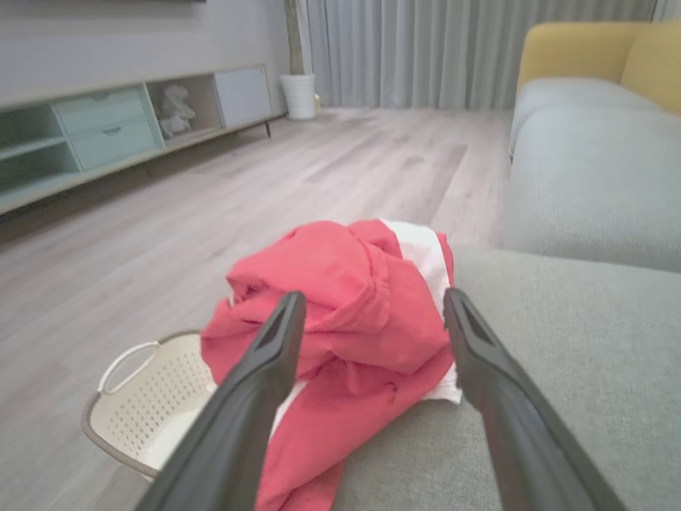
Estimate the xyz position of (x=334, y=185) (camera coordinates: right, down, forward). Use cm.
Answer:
(-2.5, -34.1, 172.0)

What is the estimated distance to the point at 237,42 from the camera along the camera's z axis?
275.4cm

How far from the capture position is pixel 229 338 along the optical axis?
24.3cm

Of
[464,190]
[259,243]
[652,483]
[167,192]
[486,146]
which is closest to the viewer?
[652,483]

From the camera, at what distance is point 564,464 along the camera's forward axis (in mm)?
49

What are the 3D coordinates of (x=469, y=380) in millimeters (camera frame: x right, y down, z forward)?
(31, 30, 79)

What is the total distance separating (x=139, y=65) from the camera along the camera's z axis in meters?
2.13

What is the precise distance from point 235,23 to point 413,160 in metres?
1.83

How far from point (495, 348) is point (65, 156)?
2.00 meters

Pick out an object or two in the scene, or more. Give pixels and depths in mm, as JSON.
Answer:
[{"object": "garment", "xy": [342, 313], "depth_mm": 172}]

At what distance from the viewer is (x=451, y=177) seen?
1.72 m

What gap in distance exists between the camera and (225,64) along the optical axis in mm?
2689

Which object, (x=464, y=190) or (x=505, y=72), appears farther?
(x=505, y=72)

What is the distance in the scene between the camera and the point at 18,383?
2.635ft

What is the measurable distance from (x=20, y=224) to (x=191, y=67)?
1.46m

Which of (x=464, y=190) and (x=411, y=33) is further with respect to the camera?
(x=411, y=33)

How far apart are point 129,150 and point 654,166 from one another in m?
2.04

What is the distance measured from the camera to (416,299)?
8.61 inches
